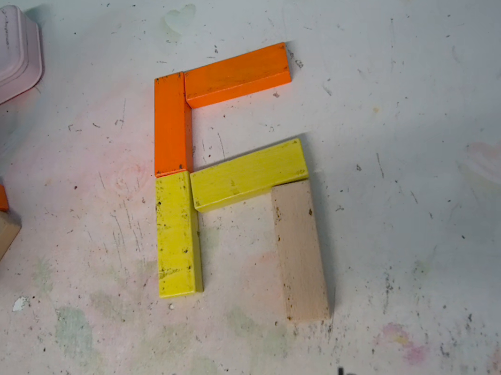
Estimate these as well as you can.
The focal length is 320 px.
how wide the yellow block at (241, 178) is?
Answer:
Roughly 3 cm.
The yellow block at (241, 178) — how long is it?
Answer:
Roughly 9 cm.
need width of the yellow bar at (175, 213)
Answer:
Roughly 3 cm.
